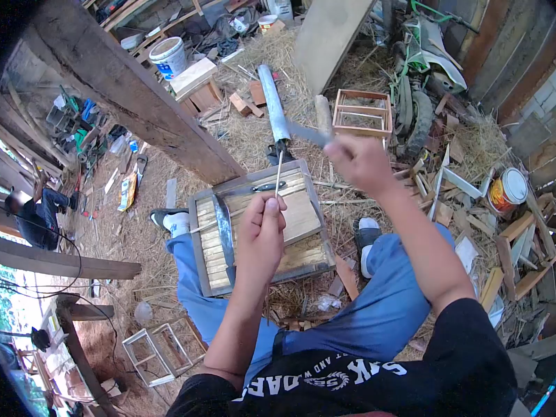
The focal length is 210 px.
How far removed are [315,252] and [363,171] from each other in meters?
0.320

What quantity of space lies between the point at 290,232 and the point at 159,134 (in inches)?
15.30

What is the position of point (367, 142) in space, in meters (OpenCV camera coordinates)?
(0.137, -0.104, 0.298)

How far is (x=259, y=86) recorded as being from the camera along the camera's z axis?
125.6 centimetres

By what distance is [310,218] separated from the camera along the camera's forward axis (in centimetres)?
53.7

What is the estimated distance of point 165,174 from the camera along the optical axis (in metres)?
1.225

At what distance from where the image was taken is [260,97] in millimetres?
1230

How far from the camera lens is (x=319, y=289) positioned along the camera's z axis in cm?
83.7

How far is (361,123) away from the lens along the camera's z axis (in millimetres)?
1042

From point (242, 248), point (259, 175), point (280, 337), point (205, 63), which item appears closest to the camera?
point (242, 248)

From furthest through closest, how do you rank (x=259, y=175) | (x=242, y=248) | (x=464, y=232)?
(x=464, y=232)
(x=259, y=175)
(x=242, y=248)

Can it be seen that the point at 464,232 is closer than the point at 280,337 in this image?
No

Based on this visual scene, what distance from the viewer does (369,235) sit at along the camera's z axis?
82.9 centimetres

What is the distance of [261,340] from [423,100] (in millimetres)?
1094

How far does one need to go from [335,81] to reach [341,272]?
1.060m

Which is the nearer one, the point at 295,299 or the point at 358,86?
the point at 295,299

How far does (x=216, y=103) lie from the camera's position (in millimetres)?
1237

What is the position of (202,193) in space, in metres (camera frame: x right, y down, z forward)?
(-0.254, -0.051, 0.685)

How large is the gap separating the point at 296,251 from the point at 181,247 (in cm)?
52.7

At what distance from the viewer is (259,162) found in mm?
1086

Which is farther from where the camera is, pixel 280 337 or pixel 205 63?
pixel 205 63

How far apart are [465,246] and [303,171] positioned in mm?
871

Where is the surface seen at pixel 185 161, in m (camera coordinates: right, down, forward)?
(-0.245, -0.122, 0.517)
